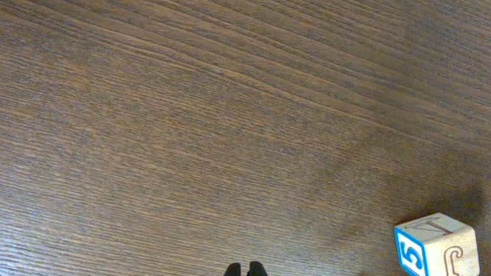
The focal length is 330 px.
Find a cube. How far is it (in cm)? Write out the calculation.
Location: (434, 239)
Edges: (400, 262), (475, 239)
Size in the image = sqrt((475 - 400)^2 + (262 - 239)^2) = 78 px
Physical size: about 4.3 cm
Distance from the camera = focal length * physical size / size in the image = 330 * 4.3 / 78 = 18.2 cm
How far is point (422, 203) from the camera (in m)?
0.205
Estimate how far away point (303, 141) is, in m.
0.189
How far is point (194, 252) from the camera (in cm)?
19.1
